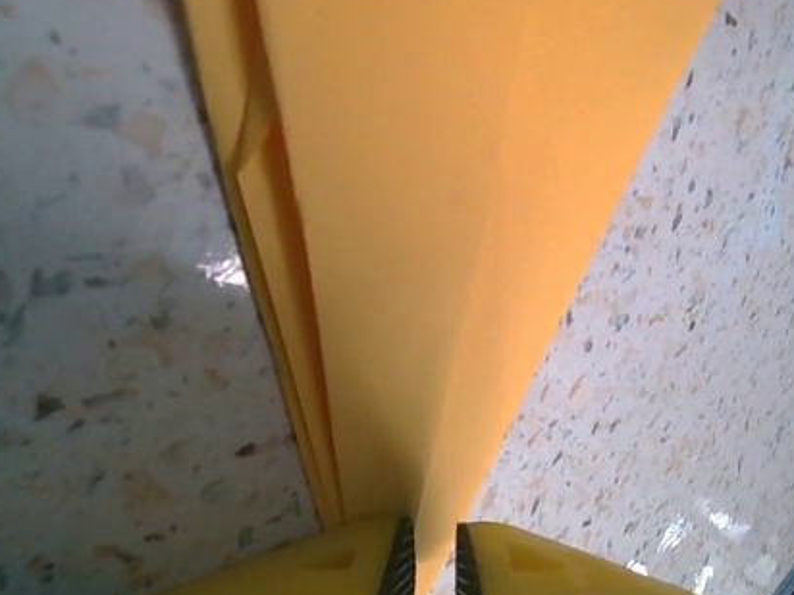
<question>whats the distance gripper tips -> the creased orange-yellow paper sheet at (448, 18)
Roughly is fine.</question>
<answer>6 centimetres, roughly.</answer>
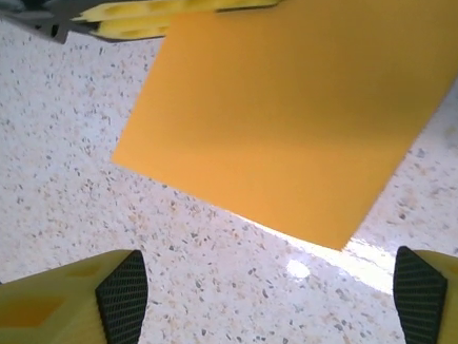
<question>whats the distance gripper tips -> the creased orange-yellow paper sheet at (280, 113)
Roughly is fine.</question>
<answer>7 centimetres, roughly.</answer>
